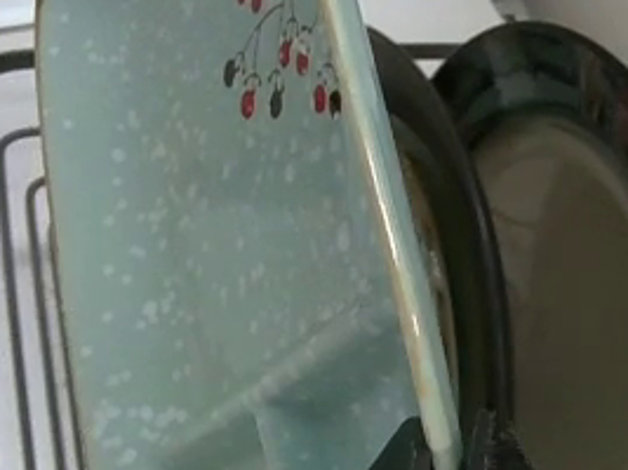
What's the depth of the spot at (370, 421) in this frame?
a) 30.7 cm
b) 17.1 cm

b)

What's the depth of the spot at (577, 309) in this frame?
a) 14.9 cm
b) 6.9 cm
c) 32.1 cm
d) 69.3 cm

c)

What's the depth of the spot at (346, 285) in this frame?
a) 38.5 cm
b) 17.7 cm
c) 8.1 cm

b)

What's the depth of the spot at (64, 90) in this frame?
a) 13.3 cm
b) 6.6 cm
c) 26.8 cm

c)

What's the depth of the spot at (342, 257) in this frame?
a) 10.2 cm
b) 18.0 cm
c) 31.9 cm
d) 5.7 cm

b)

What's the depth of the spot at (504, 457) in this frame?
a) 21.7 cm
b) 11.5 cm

b)

